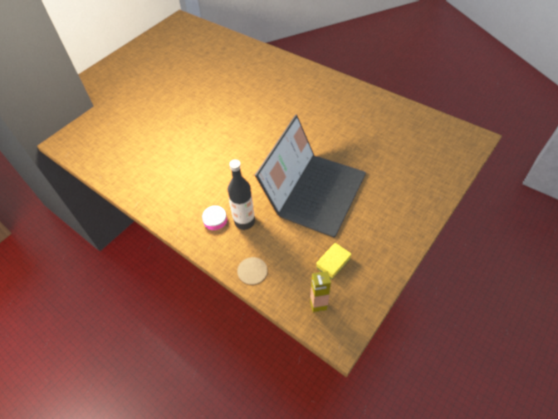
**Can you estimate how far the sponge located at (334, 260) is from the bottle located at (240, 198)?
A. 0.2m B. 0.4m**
B

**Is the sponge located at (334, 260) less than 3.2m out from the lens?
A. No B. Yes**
B

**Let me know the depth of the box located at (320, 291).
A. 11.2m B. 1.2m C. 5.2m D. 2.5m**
B

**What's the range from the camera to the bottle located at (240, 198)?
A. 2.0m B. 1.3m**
B

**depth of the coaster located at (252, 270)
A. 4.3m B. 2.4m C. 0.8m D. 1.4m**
D

